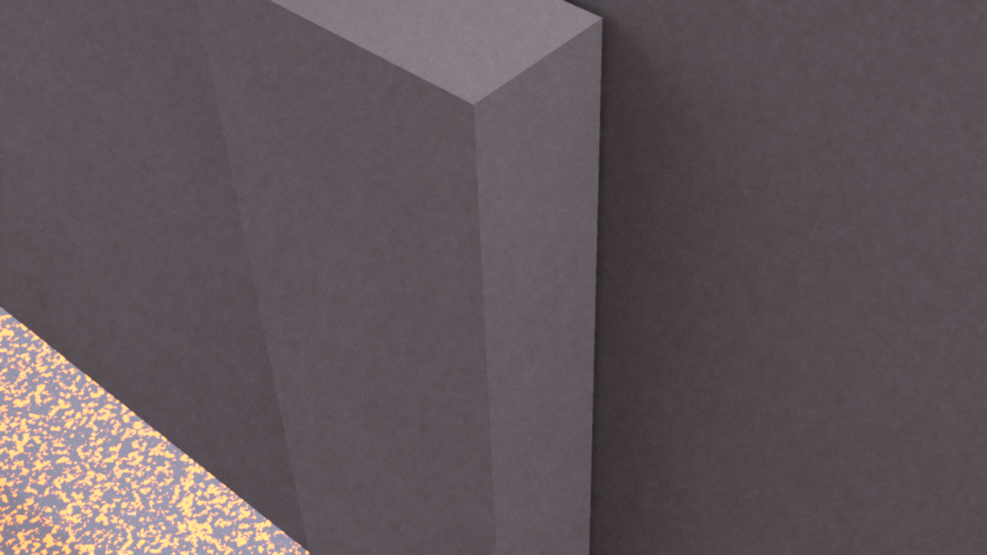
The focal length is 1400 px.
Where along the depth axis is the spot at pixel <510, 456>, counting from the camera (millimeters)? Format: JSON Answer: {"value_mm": 221}
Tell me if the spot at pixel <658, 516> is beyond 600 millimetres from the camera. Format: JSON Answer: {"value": false}
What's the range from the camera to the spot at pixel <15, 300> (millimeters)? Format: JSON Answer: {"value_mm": 432}
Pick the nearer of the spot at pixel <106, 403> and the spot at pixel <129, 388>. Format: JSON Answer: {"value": "spot at pixel <129, 388>"}
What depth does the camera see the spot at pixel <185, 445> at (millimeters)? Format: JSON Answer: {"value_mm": 396}
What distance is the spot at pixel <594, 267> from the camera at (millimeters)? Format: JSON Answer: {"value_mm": 214}
